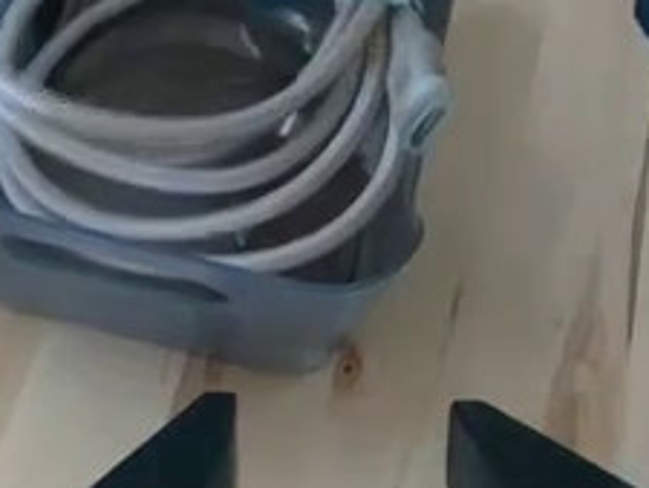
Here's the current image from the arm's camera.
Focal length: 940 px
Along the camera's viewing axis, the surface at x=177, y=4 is 327 mm out.
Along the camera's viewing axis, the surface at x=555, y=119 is 335 mm out.
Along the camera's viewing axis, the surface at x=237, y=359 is 277 mm out.
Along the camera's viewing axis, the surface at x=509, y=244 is 311 mm out.
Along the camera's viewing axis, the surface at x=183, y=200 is 250 mm out.
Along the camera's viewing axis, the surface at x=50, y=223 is 227 mm out.
